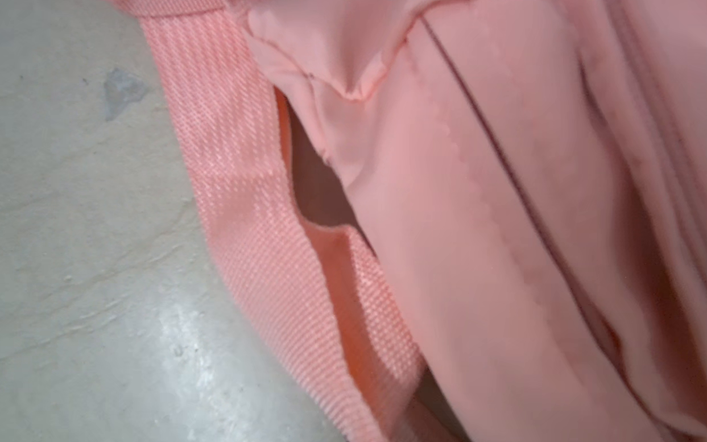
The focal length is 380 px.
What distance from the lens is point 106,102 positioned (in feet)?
0.462

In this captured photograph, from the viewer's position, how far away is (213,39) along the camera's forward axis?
13.0 cm

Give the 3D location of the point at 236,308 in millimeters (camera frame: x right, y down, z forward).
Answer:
(-36, 25, 118)

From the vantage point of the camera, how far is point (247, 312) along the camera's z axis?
0.112 meters

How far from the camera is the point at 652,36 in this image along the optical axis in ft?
0.344

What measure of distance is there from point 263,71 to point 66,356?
0.102m

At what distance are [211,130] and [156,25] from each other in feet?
0.137

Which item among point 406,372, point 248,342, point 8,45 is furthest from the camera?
point 8,45

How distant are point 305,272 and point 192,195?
0.169 feet

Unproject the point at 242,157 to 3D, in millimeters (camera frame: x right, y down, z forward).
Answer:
(-33, -17, 119)

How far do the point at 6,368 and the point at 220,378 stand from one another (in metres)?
0.069

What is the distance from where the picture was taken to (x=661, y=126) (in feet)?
0.330

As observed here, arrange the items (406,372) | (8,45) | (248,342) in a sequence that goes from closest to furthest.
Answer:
(406,372) → (248,342) → (8,45)

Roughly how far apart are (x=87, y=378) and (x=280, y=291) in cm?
6.7

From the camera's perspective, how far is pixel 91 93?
0.467 feet

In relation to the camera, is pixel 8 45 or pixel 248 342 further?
pixel 8 45

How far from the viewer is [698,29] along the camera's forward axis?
0.350 feet

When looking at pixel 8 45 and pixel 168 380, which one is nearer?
pixel 168 380

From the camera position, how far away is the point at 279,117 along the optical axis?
118mm

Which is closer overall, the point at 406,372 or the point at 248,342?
the point at 406,372

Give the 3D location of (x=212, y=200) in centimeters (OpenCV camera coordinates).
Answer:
(-4.3, -0.5, 12.1)

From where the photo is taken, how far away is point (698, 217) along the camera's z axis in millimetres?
98
